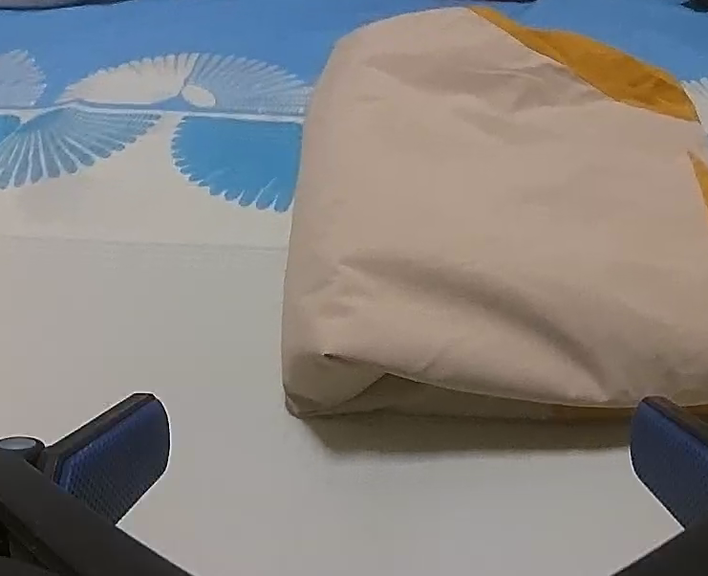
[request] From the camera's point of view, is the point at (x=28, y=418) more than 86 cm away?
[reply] no
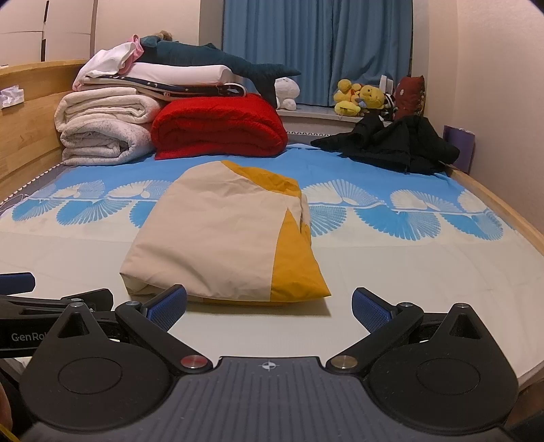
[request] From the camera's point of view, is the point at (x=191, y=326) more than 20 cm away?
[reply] yes
